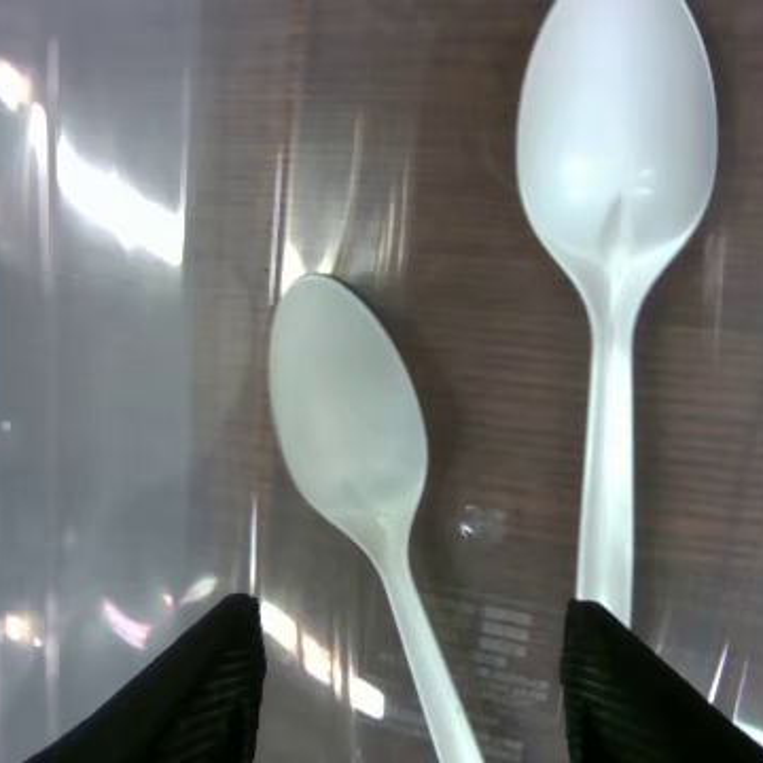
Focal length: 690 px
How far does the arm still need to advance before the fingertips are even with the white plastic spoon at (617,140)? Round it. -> 7 cm
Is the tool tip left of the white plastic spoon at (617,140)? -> yep
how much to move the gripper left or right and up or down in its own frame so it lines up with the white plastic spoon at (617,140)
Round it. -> right 4 cm, up 6 cm
